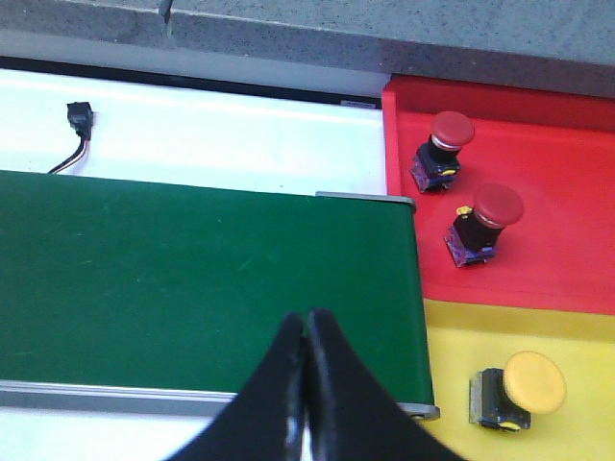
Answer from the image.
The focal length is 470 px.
[INFO] required lateral move for the yellow button seen at (534, 384): right
[INFO] gripper approach distance the red button seen at (452, 127): 305 mm
[INFO] viewer distance to the yellow tray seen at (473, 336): 380 mm
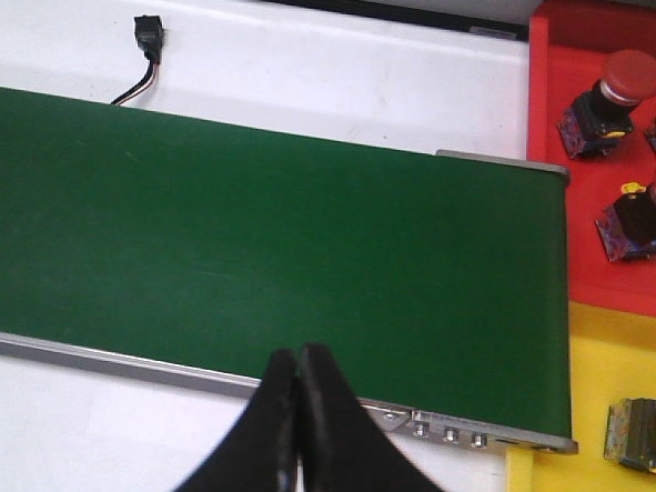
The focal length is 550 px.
[INFO] required lateral move for the red tray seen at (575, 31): right
[INFO] gripper approach distance the red-capped button: 260 mm
[INFO] viewer distance to the red tray: 433 mm
